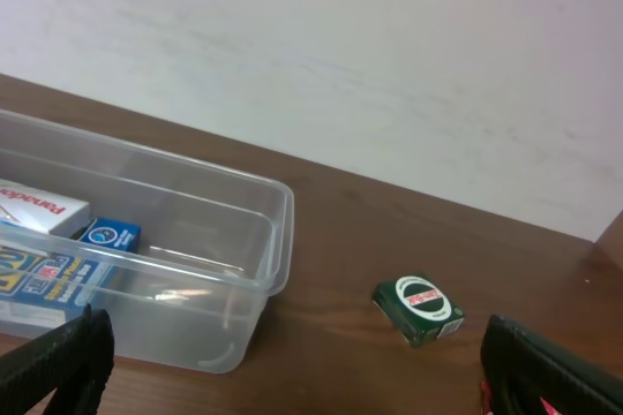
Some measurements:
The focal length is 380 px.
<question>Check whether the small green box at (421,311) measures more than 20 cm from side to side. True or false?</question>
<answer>False.</answer>
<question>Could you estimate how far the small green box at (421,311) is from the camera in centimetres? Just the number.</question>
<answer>33.7</answer>
